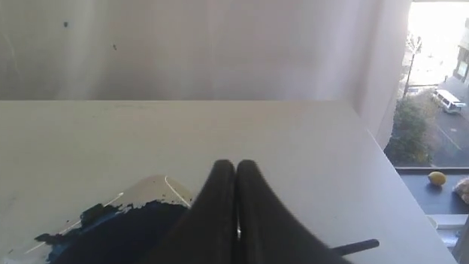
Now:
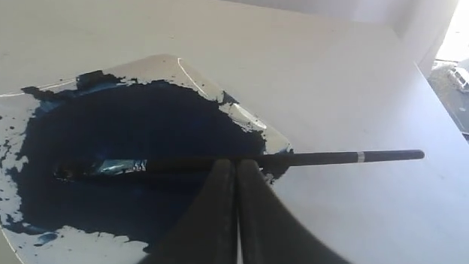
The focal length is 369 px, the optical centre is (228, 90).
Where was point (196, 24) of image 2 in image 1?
[178, 131]
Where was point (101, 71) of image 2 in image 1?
[100, 204]
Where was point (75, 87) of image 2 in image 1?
[80, 225]
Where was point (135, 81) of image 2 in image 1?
[131, 207]
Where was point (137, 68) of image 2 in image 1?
[131, 194]
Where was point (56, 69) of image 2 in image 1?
[61, 207]
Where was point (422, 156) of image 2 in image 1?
[378, 244]
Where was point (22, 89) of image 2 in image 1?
[36, 239]
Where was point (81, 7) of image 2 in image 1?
[74, 135]
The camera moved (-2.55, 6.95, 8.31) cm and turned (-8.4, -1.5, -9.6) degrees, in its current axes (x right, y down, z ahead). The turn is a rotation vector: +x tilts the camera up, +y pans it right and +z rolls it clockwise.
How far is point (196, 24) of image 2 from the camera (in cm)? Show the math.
Same point in image 1: (178, 131)
Lens distortion: small
Without the rotation = (178, 131) rotated by (8.4, 1.5, 9.6) degrees = (186, 69)
Parallax in y = 69 - 24 = 45 px
Pixels from centre = 69 - 90 = -21 px
Depth = (focal length × move down - pixels from centre × move ahead) / parallax = (369 × 6.95 - (-21) × 8.31) / 45 = (2564.55 - (-174.51)) / 45 = 2739.06 / 45 = 60.9 cm
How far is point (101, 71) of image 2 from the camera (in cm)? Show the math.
Same point in image 1: (100, 204)
Lens distortion: small
Without the rotation = (100, 204) rotated by (8.4, 1.5, 9.6) degrees = (102, 125)
Parallax in y = 125 - 71 = 54 px
Pixels from centre = 125 - 90 = 35 px
Depth = (focal length × move down - pixels from centre × move ahead) / parallax = (369 × 6.95 - 35 × 8.31) / 54 = (2564.55 - 290.85) / 54 = 2273.7 / 54 = 42.1 cm
